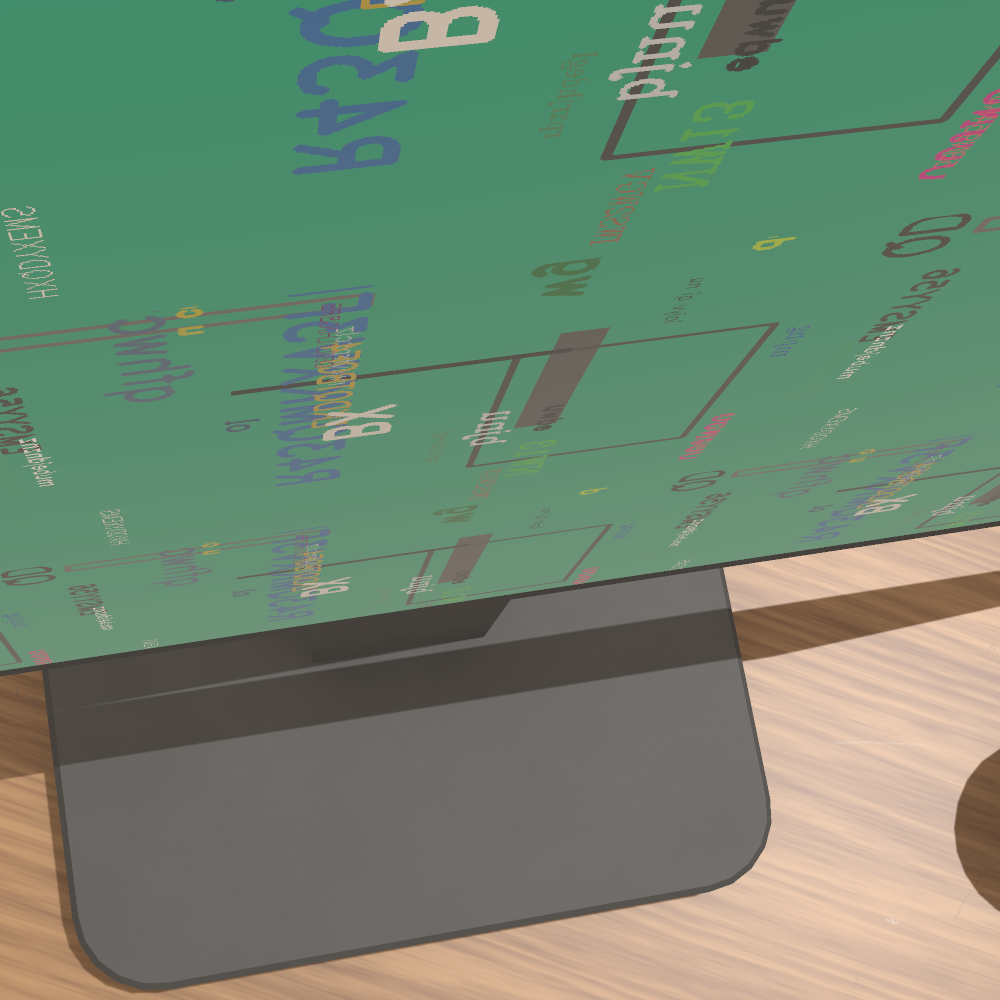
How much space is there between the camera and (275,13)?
0.16 meters

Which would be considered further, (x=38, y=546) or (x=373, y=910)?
(x=373, y=910)

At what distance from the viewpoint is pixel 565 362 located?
0.910ft

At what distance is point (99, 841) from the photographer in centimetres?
56.9

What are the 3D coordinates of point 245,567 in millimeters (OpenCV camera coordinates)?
(-52, 14, 381)

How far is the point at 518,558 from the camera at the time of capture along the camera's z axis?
1.388 ft

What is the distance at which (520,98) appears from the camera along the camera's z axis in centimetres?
18.5

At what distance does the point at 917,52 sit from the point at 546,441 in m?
0.14

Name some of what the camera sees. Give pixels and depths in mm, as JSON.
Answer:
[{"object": "monitor", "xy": [456, 418], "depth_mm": 297}]

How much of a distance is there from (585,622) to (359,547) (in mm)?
233

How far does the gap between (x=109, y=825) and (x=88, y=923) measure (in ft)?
0.10

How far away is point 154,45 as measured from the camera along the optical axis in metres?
0.16

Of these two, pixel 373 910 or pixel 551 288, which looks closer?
pixel 551 288

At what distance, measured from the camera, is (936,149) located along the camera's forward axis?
0.717 ft

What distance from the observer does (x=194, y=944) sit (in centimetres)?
56.6

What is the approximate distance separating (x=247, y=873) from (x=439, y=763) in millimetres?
68

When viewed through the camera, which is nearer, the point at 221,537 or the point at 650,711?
the point at 221,537

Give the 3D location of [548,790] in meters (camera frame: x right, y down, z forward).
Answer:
(0.015, 0.091, 0.590)
